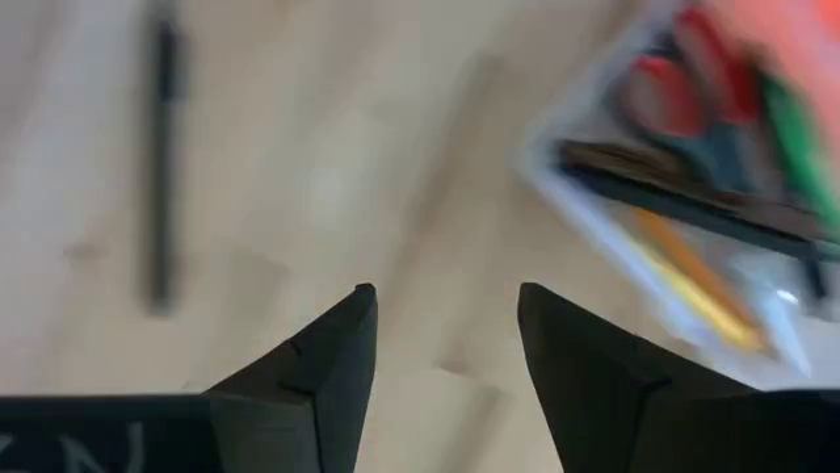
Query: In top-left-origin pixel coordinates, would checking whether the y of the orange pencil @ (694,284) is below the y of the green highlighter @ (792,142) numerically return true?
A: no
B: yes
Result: A
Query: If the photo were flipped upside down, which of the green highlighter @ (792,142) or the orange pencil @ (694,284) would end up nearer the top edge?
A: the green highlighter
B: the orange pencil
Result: B
